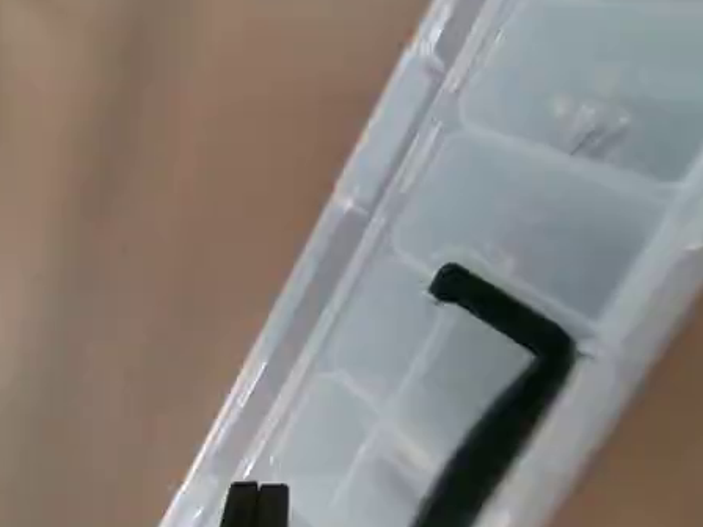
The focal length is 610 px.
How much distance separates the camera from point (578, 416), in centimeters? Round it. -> 19cm
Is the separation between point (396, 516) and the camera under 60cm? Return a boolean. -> True
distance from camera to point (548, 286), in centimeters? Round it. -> 23cm
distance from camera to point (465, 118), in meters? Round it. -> 0.26m
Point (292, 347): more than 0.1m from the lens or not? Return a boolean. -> True
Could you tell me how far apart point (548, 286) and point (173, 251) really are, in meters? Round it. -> 0.33m
